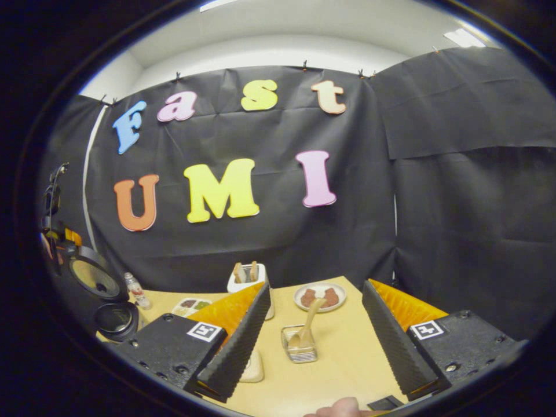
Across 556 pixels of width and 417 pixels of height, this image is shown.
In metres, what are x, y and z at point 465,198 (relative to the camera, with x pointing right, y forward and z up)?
(0.815, 0.506, 0.056)

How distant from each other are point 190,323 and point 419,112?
1234mm

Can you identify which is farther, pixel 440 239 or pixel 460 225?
pixel 440 239

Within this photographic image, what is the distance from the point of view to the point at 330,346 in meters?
0.363

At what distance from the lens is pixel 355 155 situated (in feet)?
3.111

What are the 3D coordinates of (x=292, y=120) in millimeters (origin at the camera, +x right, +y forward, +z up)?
(58, 933, 556)

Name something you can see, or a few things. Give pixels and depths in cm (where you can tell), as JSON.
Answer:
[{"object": "open rice cooker", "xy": [108, 301]}, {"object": "wooden spoon", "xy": [305, 327], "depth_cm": 36.1}, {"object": "small divided dish", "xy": [190, 305], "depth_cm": 62.1}, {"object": "small clear square holder", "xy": [302, 353]}, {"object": "little bottle", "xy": [137, 291]}, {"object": "pale wooden table", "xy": [340, 359]}]

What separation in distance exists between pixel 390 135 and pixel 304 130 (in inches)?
21.77

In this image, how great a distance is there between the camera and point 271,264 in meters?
0.868

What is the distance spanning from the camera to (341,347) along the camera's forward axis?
0.347 metres

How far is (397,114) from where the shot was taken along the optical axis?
0.849 meters

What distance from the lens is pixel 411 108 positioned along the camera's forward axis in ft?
2.407

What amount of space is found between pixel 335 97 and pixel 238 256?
1195mm

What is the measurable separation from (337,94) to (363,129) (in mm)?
343

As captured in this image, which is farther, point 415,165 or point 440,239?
point 415,165

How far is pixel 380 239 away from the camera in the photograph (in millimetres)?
926

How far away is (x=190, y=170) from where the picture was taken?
2.808ft

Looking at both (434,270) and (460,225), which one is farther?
(434,270)
